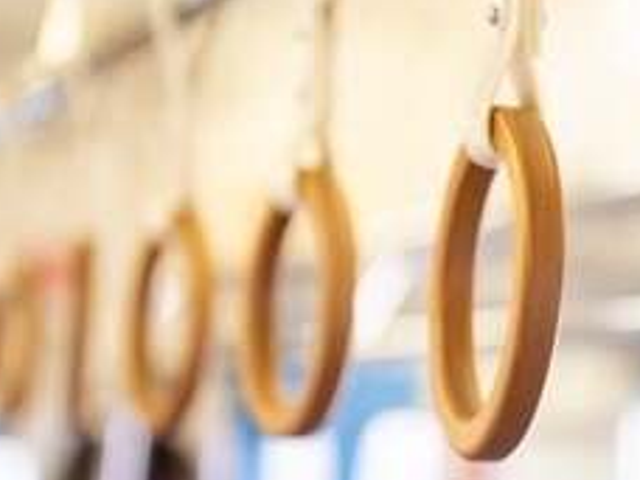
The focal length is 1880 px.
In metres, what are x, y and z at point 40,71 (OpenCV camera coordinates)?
(-0.31, -0.19, 2.13)

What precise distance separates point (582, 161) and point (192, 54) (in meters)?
1.47

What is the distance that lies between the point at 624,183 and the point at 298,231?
5.29 feet

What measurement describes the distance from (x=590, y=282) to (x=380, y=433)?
1.81 meters

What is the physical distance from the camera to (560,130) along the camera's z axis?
3016 millimetres

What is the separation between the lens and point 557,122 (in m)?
3.04

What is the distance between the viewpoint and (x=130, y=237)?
8.76 ft

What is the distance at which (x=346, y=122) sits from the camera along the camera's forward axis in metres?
3.47

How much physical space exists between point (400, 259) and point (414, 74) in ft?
2.11

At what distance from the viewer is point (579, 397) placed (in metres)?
3.10

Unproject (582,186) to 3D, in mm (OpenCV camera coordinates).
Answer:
(333, -68, 2376)

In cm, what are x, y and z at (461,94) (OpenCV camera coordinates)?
(25, -25, 326)

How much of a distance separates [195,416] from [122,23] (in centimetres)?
143

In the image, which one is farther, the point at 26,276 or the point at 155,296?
the point at 26,276

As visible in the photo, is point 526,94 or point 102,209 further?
point 102,209

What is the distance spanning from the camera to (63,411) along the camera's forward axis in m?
1.97

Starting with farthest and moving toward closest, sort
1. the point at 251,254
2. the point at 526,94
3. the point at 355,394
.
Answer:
the point at 355,394 > the point at 251,254 > the point at 526,94

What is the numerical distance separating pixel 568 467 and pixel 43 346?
136 centimetres

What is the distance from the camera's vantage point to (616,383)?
3.04m

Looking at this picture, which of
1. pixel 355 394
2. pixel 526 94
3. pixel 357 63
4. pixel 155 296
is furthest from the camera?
pixel 355 394

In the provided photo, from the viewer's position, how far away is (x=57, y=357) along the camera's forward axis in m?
2.05

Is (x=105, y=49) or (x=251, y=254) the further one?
(x=105, y=49)

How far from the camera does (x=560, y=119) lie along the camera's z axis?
3018 mm
